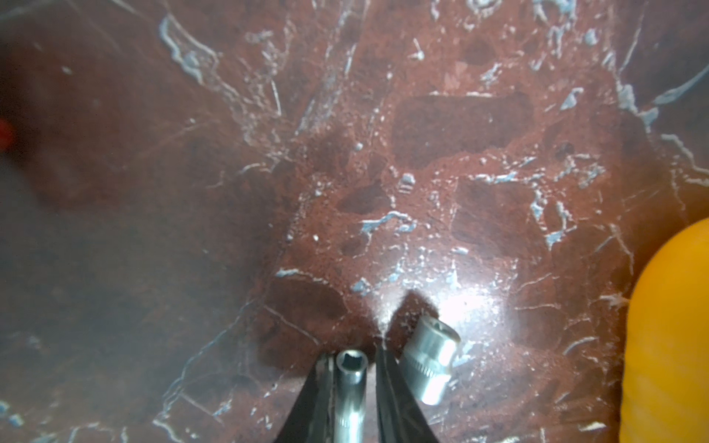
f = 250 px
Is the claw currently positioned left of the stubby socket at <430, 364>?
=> Yes
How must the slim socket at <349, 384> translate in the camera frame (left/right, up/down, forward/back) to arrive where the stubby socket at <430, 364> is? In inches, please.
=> 1.1 to the right, then 0.3 up, then 0.0 back
